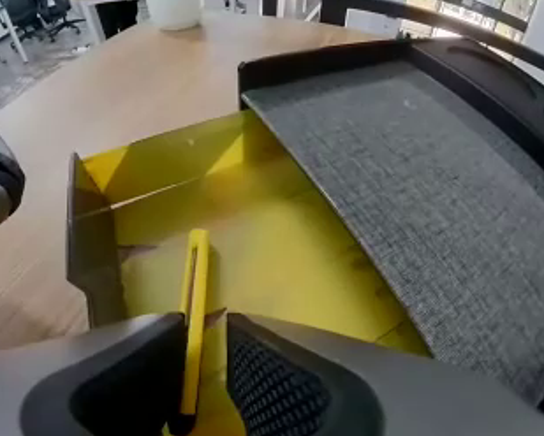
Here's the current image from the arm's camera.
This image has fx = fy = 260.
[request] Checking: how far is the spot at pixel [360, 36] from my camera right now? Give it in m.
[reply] 0.376 m
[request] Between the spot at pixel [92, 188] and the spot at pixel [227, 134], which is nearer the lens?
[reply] the spot at pixel [92, 188]
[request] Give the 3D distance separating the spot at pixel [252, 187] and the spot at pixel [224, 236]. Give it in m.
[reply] 0.039 m
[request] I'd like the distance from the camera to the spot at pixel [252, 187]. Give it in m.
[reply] 0.171 m
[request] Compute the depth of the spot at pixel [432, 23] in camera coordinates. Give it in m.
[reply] 0.462 m
